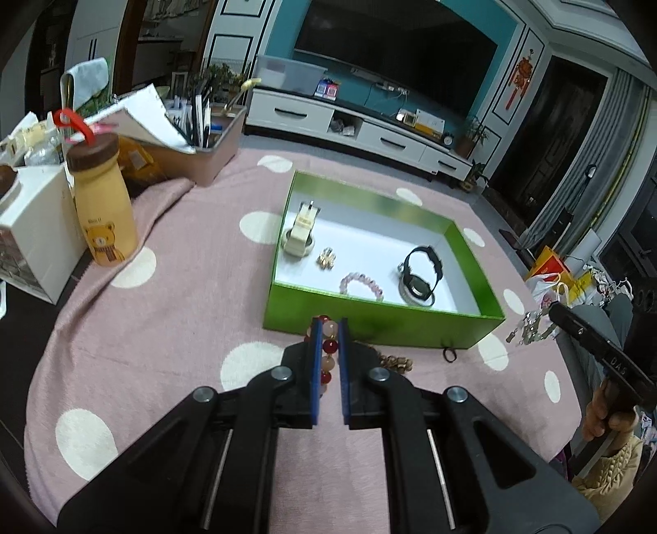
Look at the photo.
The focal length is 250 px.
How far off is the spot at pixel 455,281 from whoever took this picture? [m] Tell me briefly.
The depth of the spot at pixel 455,281 is 0.359 m.
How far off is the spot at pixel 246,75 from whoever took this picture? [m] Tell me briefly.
The depth of the spot at pixel 246,75 is 1.472 m.
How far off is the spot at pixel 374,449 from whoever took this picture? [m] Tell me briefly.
The depth of the spot at pixel 374,449 is 0.179 m.
